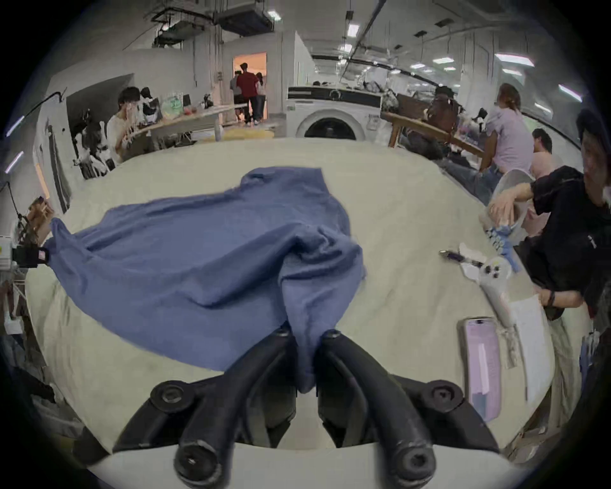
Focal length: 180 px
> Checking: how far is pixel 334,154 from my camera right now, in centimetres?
59.1 centimetres.
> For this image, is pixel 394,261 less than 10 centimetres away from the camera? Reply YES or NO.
NO.
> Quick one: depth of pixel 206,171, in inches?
18.5 inches.
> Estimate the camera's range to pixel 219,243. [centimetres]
23.9 centimetres.
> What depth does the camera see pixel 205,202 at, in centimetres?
31.7 centimetres.
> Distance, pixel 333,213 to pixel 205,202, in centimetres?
24.9 centimetres.
